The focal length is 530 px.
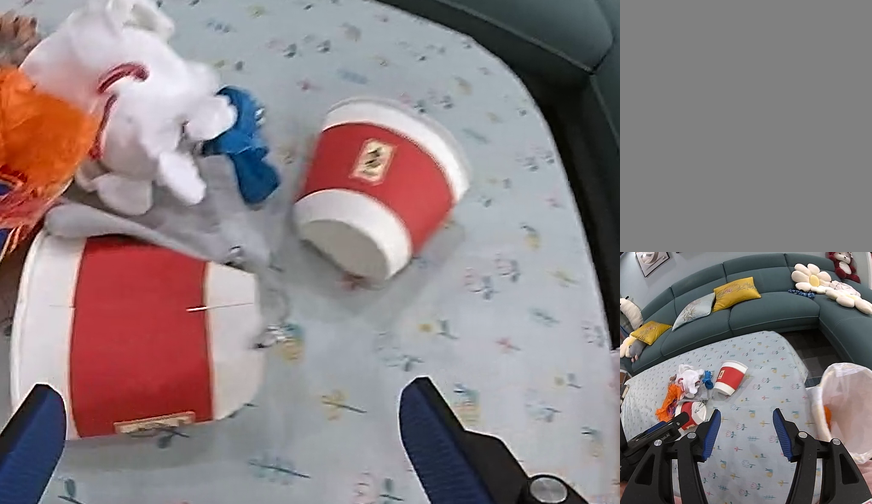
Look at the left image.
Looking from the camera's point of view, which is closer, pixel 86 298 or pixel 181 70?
pixel 86 298

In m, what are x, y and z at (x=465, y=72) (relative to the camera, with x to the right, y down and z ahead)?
(0.133, -0.146, 0.407)

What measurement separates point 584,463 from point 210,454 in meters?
0.212

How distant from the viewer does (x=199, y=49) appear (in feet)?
1.015

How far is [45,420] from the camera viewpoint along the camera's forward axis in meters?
0.098

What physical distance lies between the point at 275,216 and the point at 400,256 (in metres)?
0.066

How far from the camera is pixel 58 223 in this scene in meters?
0.183

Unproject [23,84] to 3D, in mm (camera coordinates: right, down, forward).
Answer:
(-120, -73, 192)

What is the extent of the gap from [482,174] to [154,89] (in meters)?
0.222

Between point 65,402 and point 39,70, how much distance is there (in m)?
0.146

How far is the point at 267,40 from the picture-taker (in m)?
0.337

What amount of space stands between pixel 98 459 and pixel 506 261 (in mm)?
250

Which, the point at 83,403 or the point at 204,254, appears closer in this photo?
the point at 83,403

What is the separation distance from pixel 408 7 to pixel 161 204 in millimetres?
700

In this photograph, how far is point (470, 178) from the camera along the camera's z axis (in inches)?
13.19

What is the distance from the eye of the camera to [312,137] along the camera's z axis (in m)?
0.302

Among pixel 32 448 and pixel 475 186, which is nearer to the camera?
pixel 32 448

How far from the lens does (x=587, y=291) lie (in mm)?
326

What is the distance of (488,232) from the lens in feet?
1.033

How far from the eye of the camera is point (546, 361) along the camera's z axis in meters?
0.281

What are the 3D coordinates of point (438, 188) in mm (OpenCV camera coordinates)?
(66, -32, 263)

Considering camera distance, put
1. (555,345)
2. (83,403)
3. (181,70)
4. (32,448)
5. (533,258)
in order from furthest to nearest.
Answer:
(533,258)
(555,345)
(181,70)
(83,403)
(32,448)

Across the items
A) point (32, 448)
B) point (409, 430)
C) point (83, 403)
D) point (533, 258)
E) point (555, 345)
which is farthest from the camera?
point (533, 258)
